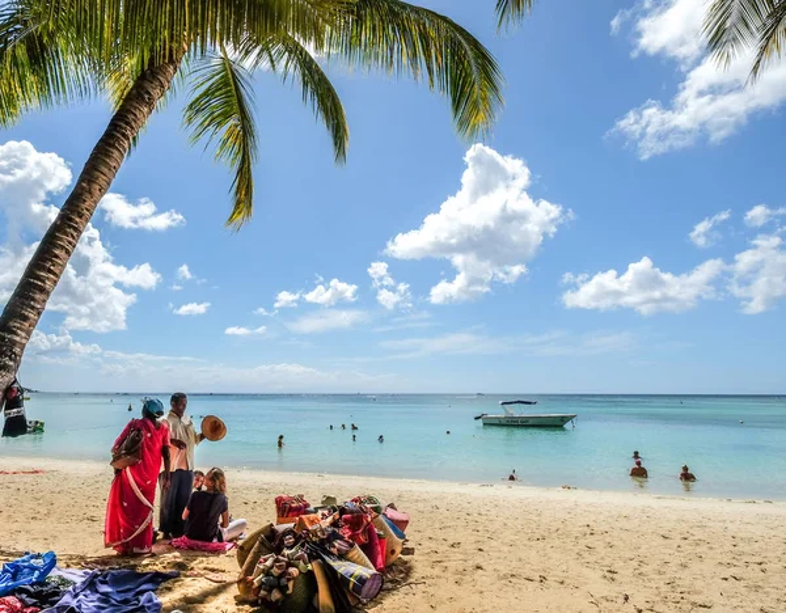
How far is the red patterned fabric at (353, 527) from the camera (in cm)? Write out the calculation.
Edges: (360, 513), (360, 545)
Physical size ≈ 29.7 cm
Size in pixels = 545 - 513 = 32 px
Focal length ≈ 490 px
Distance from the camera = focal length · physical size / size in pixels = 490 · 29.7 / 32 = 454.8 cm
